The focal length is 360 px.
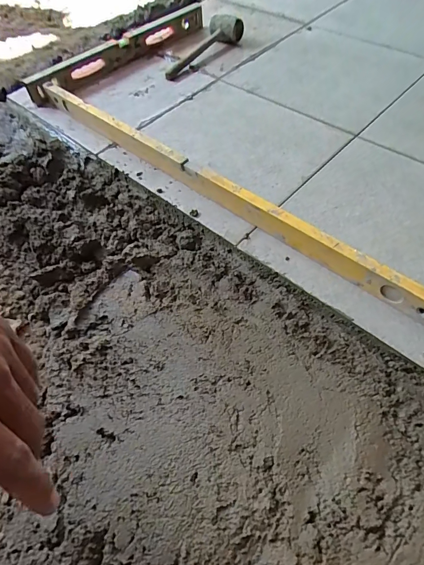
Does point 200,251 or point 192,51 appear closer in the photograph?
point 200,251

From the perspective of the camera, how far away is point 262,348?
523 mm

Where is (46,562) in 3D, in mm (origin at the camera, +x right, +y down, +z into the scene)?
(-205, 348, 443)

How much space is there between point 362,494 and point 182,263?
412 millimetres

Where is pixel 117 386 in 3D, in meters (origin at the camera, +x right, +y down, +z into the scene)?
(-0.133, 0.147, 0.505)

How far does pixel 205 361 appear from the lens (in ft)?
1.687

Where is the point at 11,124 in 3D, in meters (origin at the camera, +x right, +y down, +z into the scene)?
(-0.501, -0.394, 0.892)

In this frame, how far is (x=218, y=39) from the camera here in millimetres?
1081

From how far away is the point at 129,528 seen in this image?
0.410 meters

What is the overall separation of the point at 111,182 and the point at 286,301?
0.471 meters

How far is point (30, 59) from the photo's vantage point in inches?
51.14

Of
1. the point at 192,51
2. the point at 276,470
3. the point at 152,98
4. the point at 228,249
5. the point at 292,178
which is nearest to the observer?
the point at 276,470

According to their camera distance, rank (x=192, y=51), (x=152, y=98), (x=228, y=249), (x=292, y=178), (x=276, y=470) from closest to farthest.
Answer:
(x=276, y=470)
(x=228, y=249)
(x=292, y=178)
(x=152, y=98)
(x=192, y=51)

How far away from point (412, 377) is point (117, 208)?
605 mm

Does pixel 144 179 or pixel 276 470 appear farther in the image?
pixel 144 179

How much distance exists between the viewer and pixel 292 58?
1004 millimetres

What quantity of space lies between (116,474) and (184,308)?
242 millimetres

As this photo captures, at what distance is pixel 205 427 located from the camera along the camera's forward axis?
0.465 metres

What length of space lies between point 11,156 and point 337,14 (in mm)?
1120

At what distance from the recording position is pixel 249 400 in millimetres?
482

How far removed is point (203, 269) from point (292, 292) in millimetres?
154

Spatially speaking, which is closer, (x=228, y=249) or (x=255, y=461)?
(x=255, y=461)

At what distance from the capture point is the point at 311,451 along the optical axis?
1.460 feet
